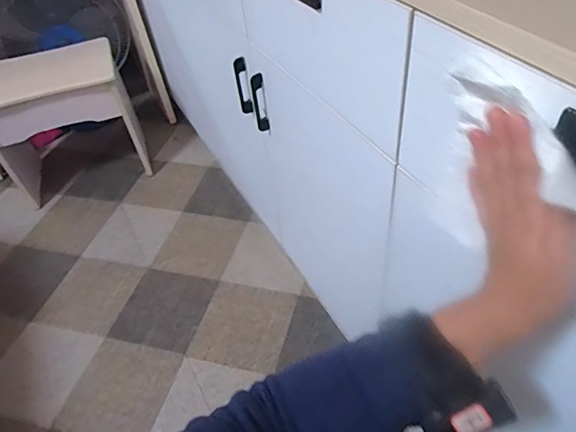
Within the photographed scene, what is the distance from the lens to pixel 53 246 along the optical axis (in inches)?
49.79

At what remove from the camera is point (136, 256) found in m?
1.242

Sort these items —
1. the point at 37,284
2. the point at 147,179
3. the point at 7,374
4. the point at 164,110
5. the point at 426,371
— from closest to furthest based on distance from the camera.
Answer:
the point at 426,371 → the point at 7,374 → the point at 37,284 → the point at 147,179 → the point at 164,110

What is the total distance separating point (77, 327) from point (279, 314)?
48.9 centimetres

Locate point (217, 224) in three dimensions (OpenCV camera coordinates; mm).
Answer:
(-203, 24, 1305)

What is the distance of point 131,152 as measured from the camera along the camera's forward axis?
1.581 m

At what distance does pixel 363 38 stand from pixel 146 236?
81.2 centimetres

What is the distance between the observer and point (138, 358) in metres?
1.041

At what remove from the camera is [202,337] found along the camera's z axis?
3.449 feet

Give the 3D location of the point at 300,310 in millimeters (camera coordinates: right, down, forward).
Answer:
(30, 223, 1046)

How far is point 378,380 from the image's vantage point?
331 mm

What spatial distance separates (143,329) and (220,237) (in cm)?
32.1

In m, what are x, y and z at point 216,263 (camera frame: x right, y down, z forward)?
(-0.190, 0.127, 1.209)

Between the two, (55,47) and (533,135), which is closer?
(533,135)

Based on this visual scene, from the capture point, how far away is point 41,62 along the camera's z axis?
1.293 m

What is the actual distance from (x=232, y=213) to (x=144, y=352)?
1.567ft

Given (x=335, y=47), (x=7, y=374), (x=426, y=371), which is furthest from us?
(x=7, y=374)

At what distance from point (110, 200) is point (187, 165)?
10.35 inches

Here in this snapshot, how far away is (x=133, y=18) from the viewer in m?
1.497

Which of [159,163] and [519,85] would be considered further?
[159,163]

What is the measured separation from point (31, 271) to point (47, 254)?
0.186 feet

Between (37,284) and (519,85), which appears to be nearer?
(519,85)

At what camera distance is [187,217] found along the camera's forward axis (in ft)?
4.357
